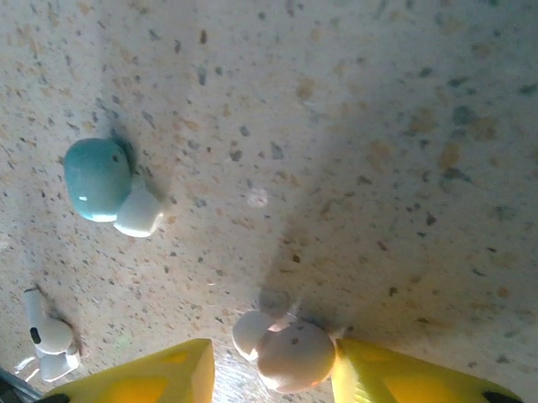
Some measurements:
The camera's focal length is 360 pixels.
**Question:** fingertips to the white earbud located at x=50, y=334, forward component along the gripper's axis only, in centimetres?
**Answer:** 5.4 cm

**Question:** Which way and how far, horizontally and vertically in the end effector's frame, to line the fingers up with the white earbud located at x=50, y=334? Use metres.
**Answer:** 0.100 m to the left, then 0.045 m down

